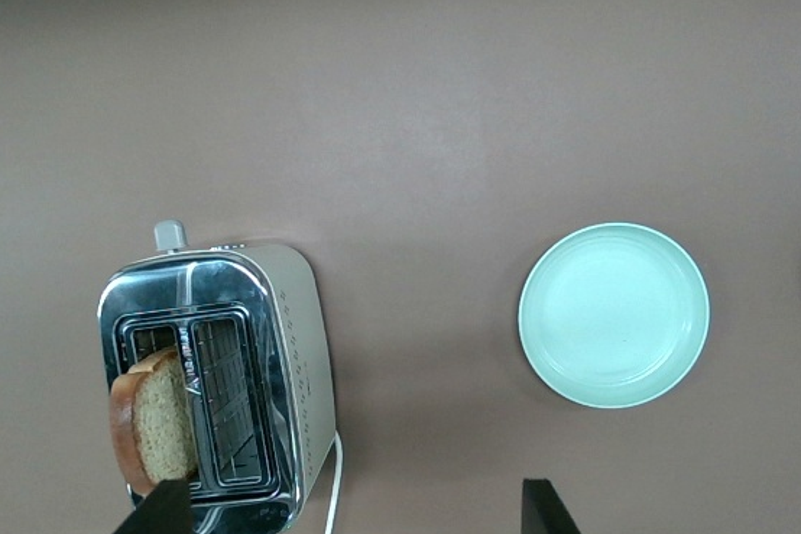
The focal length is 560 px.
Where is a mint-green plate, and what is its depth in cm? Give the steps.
Pixel: (613, 304)
Endpoints: (519, 315), (709, 315)
Span in the image = 709 - 519 = 190 px
Real span ≈ 19.9 cm
Depth = focal length · real span / span in the image = 560 · 19.9 / 190 = 58.7 cm
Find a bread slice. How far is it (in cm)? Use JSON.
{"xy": [151, 413], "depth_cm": 43.6}
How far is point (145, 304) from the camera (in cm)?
45.1
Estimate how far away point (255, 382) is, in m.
0.453
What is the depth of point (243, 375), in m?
0.468
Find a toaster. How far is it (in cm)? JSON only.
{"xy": [234, 307], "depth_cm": 44.8}
